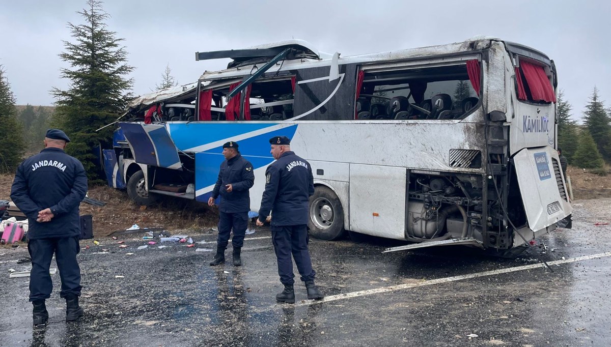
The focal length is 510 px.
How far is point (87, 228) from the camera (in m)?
7.727
